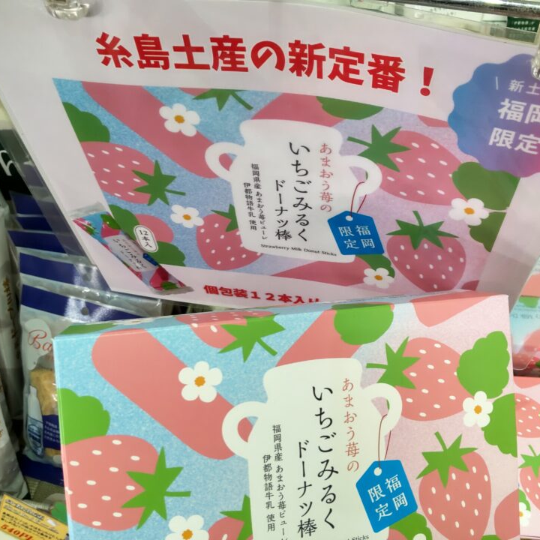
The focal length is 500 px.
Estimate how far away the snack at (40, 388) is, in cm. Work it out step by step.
Edges: (55, 292), (55, 466)
Actual span ≈ 15.9 cm
Span in the image = 466 - 292 = 174 px
Depth = focal length × actual span / span in the image = 500 × 15.9 / 174 = 45.7 cm
